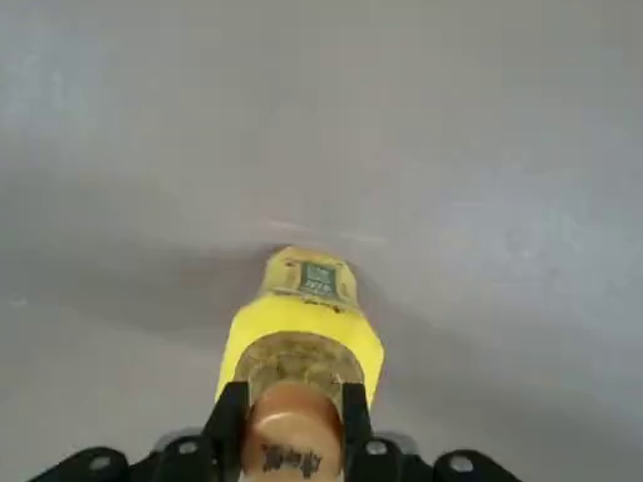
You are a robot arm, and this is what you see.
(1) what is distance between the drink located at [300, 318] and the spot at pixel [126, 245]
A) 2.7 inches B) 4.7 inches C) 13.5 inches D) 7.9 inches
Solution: D
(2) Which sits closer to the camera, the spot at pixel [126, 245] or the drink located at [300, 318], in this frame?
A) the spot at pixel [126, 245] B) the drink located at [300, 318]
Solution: B
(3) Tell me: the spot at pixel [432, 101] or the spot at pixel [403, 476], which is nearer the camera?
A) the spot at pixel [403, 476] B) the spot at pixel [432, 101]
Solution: A
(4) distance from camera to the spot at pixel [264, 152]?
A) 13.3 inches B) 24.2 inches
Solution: A
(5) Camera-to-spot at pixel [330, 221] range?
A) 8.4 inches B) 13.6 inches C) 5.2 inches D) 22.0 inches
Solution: B
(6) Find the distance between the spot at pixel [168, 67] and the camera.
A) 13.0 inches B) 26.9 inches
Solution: A
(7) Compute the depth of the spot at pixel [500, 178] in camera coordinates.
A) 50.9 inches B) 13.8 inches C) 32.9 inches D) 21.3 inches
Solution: B
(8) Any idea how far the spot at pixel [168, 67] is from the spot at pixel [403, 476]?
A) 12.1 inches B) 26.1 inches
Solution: A
